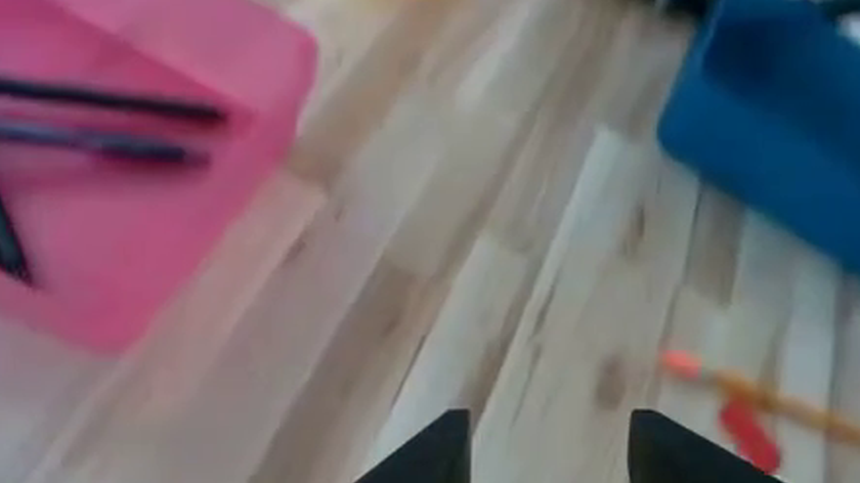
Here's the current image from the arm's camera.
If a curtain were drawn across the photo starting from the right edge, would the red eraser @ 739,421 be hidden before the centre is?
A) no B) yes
B
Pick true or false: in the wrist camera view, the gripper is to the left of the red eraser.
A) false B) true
B
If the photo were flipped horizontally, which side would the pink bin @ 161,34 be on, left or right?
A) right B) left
A
